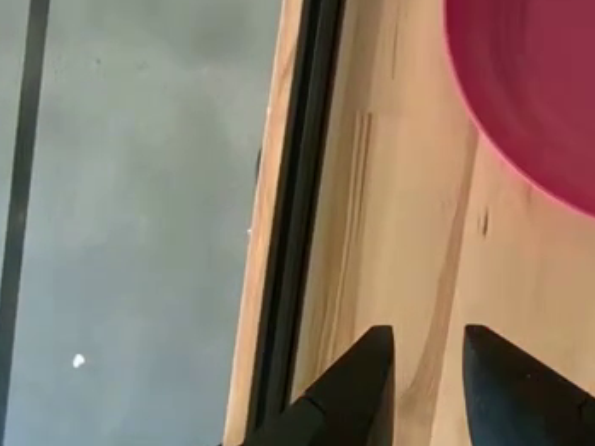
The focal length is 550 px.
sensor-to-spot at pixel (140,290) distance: 1.59 m
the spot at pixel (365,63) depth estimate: 0.35 m
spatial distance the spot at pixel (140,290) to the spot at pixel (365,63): 1.35 m
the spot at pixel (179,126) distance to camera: 1.55 m
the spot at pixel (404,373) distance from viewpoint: 0.33 m
